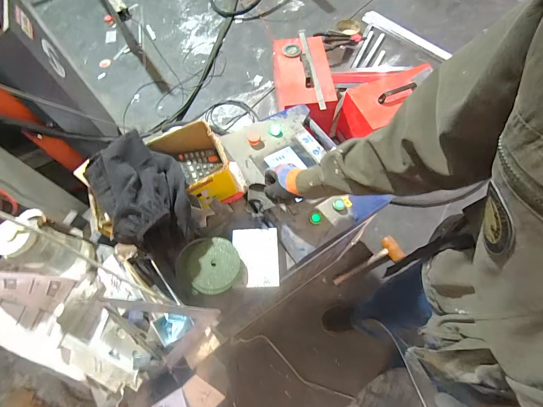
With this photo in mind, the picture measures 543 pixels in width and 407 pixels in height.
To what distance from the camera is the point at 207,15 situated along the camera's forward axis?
6.319 ft

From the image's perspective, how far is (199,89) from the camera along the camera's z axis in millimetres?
1672

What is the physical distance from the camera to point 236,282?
616 millimetres

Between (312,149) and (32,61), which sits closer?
(312,149)

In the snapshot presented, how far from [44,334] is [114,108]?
1.35m

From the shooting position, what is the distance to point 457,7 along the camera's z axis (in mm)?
1982

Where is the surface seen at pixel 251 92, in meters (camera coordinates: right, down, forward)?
(-0.118, -0.659, 1.717)

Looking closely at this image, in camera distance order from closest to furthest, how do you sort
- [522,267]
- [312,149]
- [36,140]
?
[522,267]
[312,149]
[36,140]

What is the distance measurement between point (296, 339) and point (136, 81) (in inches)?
65.02

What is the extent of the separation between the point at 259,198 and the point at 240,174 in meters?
0.10

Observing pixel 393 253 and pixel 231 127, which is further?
pixel 231 127

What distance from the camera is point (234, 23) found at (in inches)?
74.21

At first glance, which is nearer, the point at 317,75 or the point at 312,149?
the point at 312,149

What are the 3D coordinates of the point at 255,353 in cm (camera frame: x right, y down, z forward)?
(-6.3, 56.7, 117.4)

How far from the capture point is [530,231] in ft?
0.76

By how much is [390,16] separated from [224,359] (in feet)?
7.43

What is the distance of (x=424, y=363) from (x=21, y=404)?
4.656 ft

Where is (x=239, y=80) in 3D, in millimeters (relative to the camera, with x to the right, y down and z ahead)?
(-196, -747, 1742)

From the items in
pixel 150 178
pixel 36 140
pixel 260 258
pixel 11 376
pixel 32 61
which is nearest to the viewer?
pixel 150 178

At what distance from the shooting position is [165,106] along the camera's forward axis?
1.69 m

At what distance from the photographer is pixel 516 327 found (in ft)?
0.89

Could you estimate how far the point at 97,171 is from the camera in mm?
594

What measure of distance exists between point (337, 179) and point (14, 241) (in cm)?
57.2
